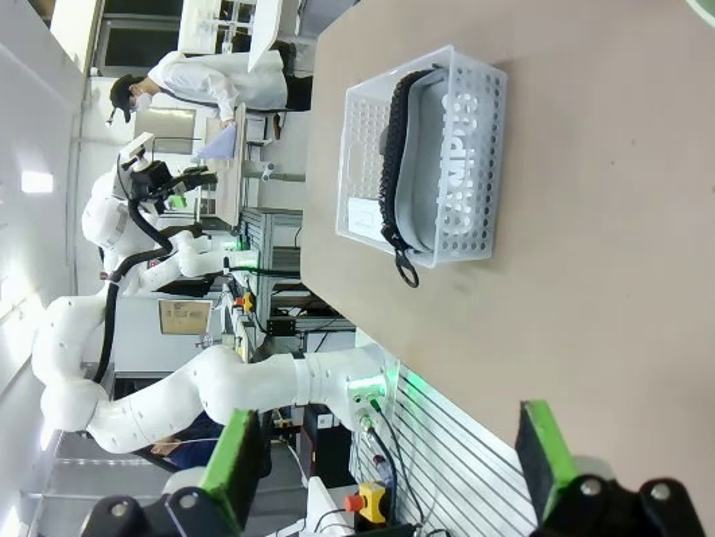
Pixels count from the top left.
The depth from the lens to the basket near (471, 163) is 44.7 centimeters.
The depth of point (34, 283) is 374.9 centimeters.
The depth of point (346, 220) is 69.4 centimeters.
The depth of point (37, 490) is 316.0 centimeters.
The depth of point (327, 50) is 101.1 centimeters.
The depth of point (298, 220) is 268.5 centimeters.
